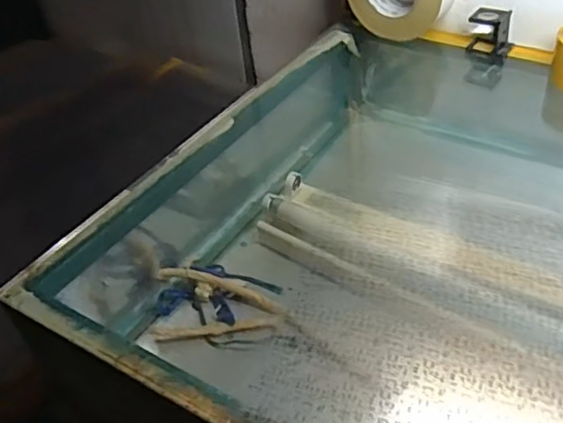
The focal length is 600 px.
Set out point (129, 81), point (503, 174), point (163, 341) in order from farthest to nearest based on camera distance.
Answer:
point (129, 81)
point (503, 174)
point (163, 341)

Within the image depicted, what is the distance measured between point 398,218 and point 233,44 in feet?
2.657

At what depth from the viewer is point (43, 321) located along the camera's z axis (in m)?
0.520

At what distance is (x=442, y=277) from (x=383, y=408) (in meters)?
0.138

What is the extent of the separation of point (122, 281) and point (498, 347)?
0.484 m

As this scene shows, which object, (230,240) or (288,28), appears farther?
(288,28)

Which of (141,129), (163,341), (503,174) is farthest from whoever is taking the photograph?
(141,129)

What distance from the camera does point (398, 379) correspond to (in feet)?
1.418

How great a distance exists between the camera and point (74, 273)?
1.943 feet

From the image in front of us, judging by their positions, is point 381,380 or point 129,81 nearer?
point 381,380

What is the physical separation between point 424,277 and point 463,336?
0.067 meters

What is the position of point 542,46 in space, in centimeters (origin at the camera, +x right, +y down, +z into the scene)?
(35.8, -22.6, 79.6)

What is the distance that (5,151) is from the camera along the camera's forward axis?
117.5 centimetres

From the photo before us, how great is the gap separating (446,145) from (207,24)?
0.591m

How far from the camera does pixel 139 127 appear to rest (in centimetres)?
115.5

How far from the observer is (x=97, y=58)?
1.449 m

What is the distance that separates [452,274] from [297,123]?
2.000 feet

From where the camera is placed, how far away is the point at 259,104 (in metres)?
0.773

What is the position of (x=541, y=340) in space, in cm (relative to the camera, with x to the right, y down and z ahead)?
(19.8, 9.8, 44.4)

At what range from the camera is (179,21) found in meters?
1.314

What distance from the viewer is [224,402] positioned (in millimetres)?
440

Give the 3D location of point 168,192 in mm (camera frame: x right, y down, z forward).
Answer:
(-126, -22, 675)

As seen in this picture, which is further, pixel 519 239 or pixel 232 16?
pixel 232 16
